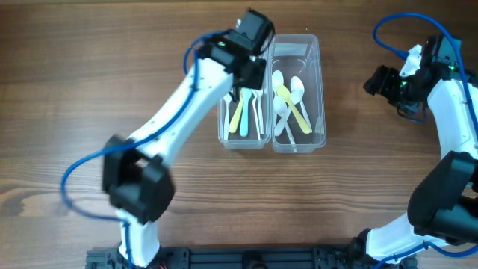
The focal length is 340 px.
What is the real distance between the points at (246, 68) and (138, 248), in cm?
37.3
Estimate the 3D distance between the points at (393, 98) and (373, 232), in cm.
29.7
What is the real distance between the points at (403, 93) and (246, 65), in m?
0.374
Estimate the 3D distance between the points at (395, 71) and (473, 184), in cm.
34.9
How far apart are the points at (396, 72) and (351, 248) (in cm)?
39.7
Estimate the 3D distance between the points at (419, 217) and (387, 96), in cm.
35.3
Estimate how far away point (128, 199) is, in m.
0.497
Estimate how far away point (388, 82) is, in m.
0.755
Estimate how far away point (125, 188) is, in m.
0.494
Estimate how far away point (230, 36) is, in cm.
60.1
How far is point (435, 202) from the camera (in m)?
0.454
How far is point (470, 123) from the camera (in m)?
0.495
